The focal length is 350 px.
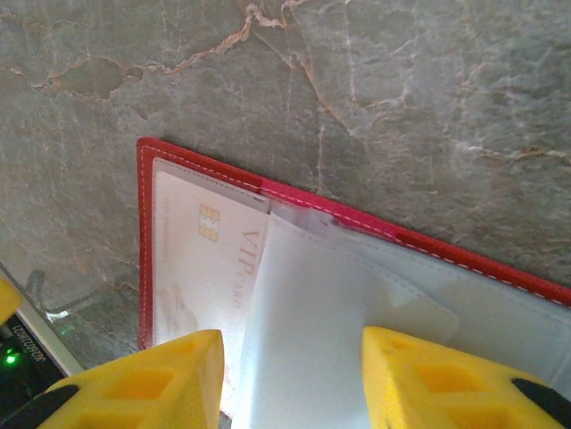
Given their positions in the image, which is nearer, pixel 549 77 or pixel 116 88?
pixel 549 77

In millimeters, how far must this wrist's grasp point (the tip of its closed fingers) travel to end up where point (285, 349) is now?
17

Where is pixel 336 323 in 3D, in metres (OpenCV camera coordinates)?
(0.013, 0.031, 0.097)

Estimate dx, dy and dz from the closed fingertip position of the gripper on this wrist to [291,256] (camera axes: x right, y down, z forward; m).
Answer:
(0.000, -0.022, 0.006)

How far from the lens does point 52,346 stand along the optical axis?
0.274 m

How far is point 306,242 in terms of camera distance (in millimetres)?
95

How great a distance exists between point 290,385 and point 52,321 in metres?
0.233

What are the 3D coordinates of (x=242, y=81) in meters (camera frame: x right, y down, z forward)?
(-0.014, -0.039, 0.104)

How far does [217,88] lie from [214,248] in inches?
2.07

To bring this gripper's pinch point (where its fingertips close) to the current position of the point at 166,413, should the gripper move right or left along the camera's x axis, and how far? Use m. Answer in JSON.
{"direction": "left", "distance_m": 0.020}

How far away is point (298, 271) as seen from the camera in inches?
3.89

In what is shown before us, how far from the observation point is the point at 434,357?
72 millimetres

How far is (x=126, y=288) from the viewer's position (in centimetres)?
17.9

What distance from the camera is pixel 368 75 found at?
3.26 inches

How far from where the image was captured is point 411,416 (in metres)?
0.057

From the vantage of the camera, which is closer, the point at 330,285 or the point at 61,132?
the point at 330,285

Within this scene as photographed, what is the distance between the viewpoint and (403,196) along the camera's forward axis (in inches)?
3.36

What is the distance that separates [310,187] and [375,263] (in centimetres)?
2.8

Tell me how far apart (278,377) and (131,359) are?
0.055 m

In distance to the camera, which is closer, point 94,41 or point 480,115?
point 480,115

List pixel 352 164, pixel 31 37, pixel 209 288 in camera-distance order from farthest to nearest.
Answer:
1. pixel 31 37
2. pixel 209 288
3. pixel 352 164

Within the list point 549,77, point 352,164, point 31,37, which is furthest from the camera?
point 31,37

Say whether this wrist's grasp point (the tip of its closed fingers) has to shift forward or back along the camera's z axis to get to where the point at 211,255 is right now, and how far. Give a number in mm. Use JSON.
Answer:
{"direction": "forward", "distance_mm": 28}

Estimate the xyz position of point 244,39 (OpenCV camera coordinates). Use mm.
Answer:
(-13, -49, 100)

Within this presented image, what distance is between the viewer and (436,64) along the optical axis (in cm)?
7.4

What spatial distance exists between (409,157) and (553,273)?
0.038 metres

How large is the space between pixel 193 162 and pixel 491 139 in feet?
0.296
